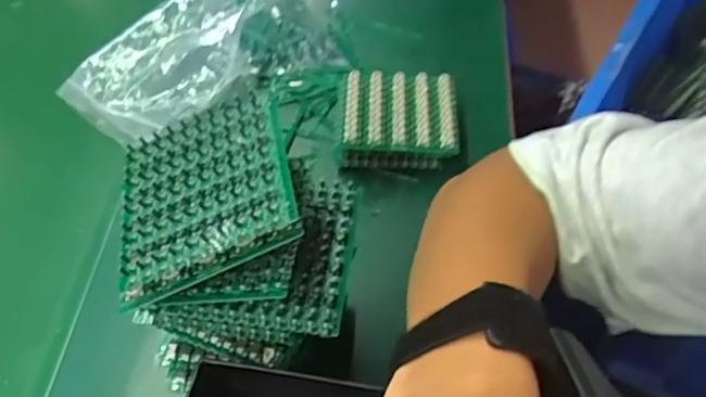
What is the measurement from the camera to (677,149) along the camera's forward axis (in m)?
0.315

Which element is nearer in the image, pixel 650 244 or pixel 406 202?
pixel 650 244

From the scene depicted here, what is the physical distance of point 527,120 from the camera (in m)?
0.974

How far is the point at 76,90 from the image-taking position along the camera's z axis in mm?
502

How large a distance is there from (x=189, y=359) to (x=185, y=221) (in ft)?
0.352

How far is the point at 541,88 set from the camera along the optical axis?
4.034 ft

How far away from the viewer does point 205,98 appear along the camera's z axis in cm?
49.5

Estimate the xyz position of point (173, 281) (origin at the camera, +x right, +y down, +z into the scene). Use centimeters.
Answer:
(-7.8, 3.6, 27.7)

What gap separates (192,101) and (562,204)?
0.291m

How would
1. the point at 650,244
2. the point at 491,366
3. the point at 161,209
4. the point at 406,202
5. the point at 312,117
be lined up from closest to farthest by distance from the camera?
the point at 491,366
the point at 161,209
the point at 650,244
the point at 406,202
the point at 312,117

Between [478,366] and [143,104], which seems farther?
[143,104]

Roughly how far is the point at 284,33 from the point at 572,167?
1.034ft

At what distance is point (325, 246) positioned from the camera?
323mm

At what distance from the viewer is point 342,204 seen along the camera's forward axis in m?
0.339

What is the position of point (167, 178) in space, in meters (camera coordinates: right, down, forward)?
(-0.086, -0.009, 0.298)

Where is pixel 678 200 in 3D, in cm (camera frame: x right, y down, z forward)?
(15.2, 0.1, 29.9)

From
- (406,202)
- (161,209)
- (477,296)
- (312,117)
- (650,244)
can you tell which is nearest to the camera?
(477,296)

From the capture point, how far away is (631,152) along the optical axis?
0.331 m

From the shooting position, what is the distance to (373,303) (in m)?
0.451

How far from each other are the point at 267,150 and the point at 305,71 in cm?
29.3

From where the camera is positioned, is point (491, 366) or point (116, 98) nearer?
point (491, 366)

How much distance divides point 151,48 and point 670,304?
1.489ft
